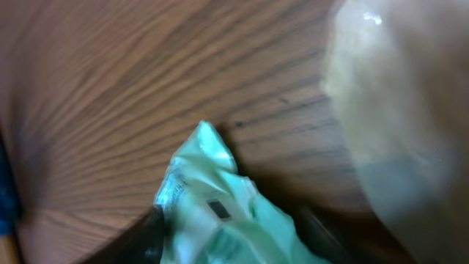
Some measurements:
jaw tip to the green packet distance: 16 millimetres.
